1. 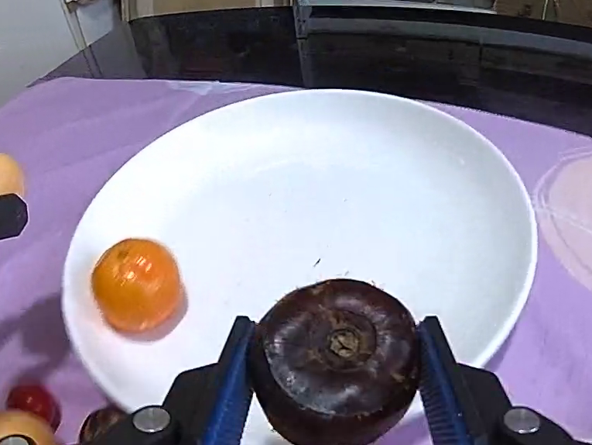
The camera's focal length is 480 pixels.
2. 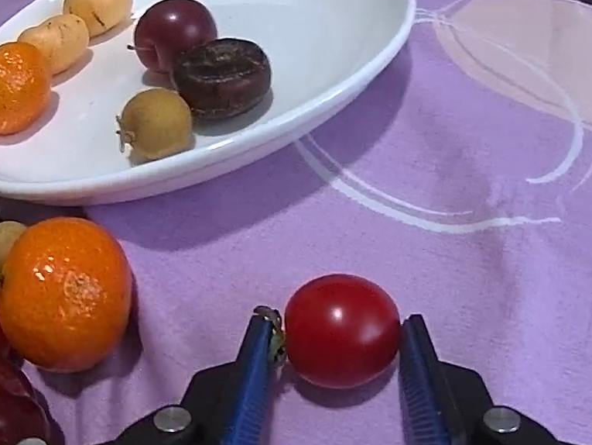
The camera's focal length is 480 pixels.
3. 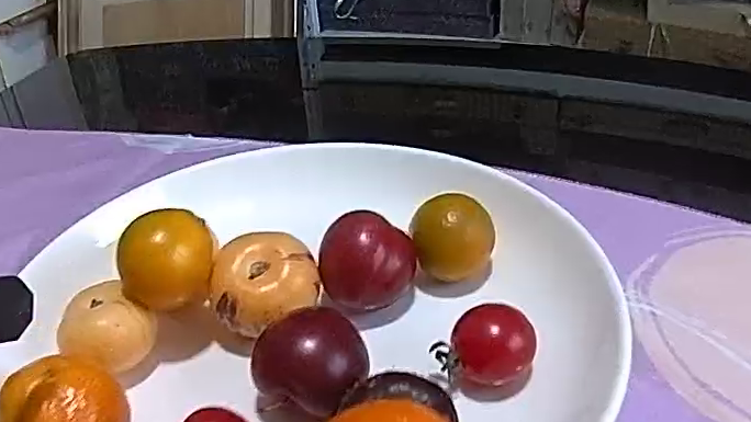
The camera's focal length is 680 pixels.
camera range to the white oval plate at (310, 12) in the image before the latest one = 26 centimeters
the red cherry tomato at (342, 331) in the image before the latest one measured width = 3 centimeters
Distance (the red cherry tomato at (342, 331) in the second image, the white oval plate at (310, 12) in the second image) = 21 centimeters
